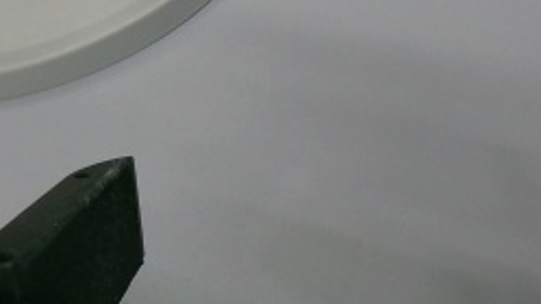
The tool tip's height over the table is 16 mm.
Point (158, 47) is 0 mm above the table.
